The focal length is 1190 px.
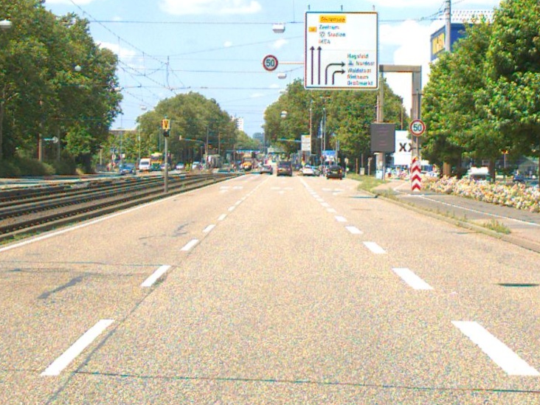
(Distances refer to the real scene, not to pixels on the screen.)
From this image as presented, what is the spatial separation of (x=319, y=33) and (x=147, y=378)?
159 feet

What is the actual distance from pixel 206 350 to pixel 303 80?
46.7m

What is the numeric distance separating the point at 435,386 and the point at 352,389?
600mm

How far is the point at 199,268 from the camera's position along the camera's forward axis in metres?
15.8

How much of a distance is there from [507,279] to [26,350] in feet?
25.4

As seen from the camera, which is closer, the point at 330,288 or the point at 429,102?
the point at 330,288

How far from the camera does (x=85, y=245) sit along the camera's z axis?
19477 millimetres

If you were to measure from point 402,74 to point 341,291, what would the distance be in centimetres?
4304

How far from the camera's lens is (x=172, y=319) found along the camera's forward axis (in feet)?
35.5

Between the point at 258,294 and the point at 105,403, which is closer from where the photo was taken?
the point at 105,403

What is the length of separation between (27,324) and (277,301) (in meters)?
2.86

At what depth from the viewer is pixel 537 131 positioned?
43499 mm

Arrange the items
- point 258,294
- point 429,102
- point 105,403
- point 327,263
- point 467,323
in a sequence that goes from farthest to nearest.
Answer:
point 429,102, point 327,263, point 258,294, point 467,323, point 105,403

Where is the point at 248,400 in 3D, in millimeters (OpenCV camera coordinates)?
(-126, 1131, 7188)

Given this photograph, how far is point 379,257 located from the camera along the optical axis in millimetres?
18108

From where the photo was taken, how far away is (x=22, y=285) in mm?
13441

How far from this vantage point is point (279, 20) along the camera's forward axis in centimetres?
6492

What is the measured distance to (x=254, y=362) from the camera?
8463 mm

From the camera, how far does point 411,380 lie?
792 centimetres

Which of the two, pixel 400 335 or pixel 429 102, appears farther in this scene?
pixel 429 102

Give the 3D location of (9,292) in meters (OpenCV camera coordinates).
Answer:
(-2.74, 0.90, 12.67)

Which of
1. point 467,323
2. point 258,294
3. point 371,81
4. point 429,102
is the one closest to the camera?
point 467,323

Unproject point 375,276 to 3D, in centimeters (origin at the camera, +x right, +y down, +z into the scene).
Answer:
(135, 89, 1520)
